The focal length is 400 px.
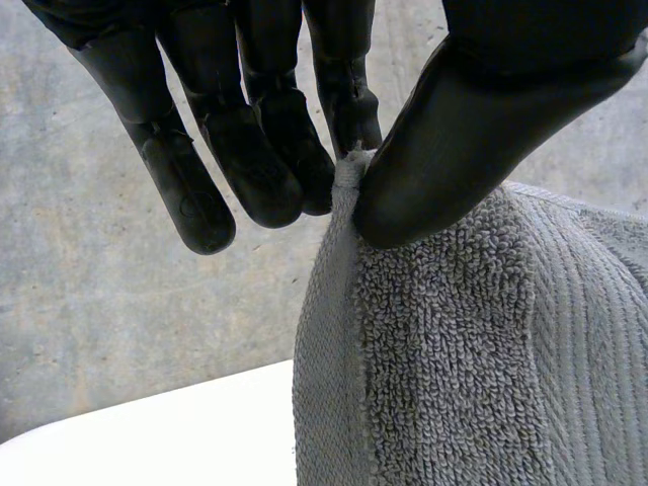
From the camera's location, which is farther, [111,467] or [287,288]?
[287,288]

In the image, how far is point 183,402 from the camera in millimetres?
435

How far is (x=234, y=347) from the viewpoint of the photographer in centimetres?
49.9

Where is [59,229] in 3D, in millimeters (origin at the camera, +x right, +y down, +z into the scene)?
(-303, -20, 449)

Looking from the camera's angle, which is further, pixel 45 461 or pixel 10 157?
pixel 10 157

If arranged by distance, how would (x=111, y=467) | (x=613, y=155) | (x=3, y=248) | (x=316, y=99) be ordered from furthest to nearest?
(x=613, y=155) > (x=316, y=99) > (x=3, y=248) > (x=111, y=467)

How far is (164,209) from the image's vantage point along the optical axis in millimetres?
480

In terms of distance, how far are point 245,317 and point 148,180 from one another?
0.20 meters

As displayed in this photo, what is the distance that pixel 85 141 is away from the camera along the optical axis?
0.46 meters

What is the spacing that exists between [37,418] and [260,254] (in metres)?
0.31

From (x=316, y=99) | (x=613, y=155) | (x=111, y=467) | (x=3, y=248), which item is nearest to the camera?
(x=111, y=467)

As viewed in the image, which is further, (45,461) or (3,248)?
(3,248)

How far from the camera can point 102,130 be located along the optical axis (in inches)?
18.24

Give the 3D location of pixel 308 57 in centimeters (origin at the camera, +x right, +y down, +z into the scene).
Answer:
(-2.2, -25.4, 53.1)

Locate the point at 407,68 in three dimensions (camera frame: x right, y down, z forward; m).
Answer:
(0.119, -0.258, 0.572)

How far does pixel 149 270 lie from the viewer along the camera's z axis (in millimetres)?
474

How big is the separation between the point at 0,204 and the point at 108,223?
11.1 cm

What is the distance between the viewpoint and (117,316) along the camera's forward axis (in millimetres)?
464

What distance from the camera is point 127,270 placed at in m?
0.47

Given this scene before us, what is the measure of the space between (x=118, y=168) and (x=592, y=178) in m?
0.72

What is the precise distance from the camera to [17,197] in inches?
17.29

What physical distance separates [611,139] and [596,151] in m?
0.04

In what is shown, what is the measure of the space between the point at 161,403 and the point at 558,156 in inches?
26.74
